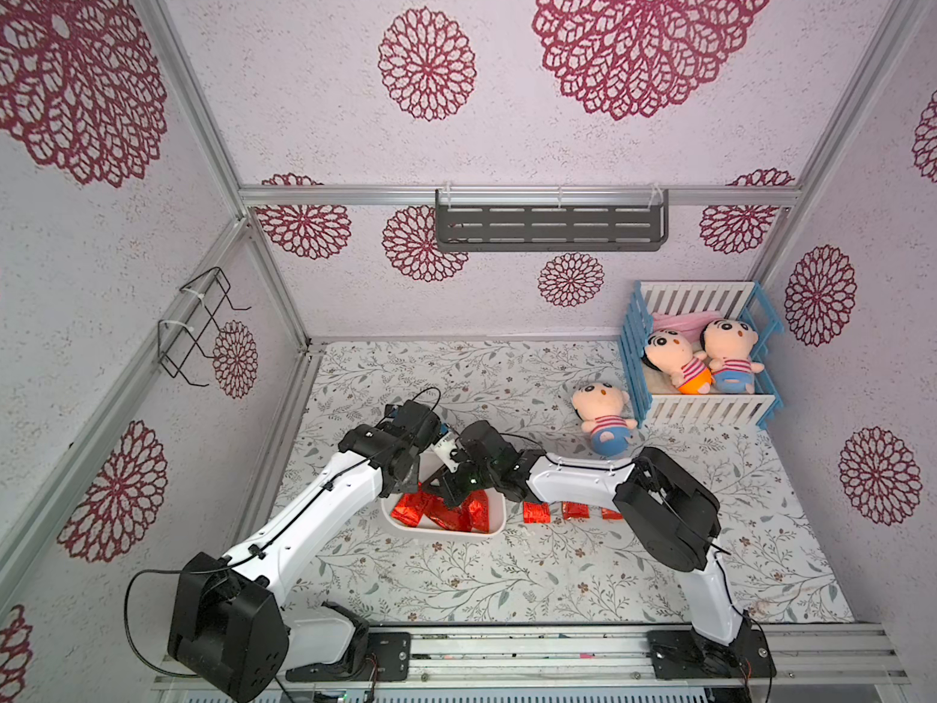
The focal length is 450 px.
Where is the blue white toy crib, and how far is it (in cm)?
(693, 354), 104.6 cm
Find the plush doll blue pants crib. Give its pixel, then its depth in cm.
(731, 343), 101.7 cm
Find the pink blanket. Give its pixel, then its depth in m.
(693, 325), 1.122 m
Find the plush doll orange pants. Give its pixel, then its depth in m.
(670, 351), 1.035 m
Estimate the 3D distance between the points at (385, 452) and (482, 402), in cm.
56.1
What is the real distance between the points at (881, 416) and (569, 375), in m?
0.621
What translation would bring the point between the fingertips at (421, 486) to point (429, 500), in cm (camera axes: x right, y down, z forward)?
1.9, 2.4, -1.4
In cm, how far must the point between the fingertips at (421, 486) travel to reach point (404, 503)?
4.8
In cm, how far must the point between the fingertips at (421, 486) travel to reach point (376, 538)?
14.2
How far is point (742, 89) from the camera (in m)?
0.821
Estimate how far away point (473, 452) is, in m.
0.742
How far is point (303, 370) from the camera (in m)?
1.210
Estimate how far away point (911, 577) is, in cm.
73.1
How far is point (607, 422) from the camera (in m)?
0.987
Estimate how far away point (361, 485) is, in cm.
52.8
